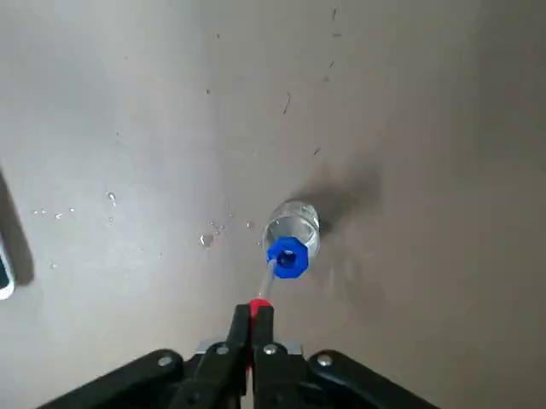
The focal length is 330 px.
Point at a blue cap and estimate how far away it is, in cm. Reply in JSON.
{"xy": [287, 250], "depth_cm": 27.7}
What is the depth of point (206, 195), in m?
0.383
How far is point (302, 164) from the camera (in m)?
0.363
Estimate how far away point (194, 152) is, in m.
0.372
